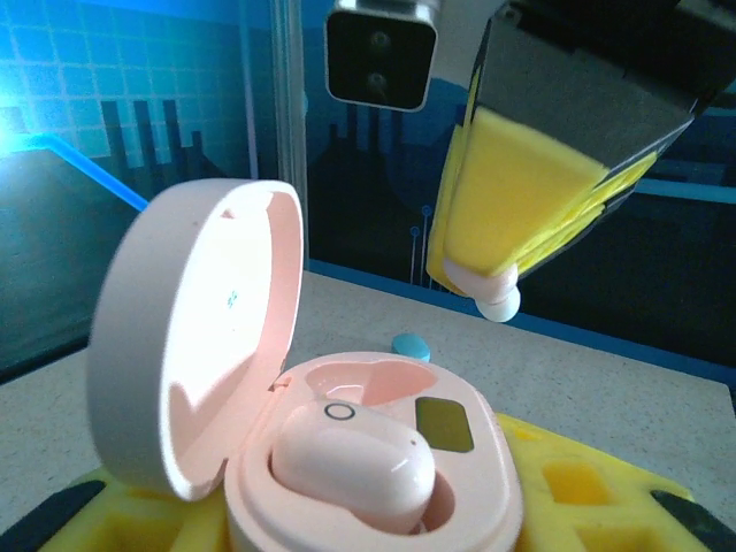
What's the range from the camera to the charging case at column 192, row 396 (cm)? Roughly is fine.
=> about 7 cm
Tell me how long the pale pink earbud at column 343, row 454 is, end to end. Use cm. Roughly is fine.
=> about 2 cm
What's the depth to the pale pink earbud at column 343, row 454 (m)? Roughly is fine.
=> about 0.05 m
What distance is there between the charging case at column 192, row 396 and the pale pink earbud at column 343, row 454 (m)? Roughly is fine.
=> about 0.03 m
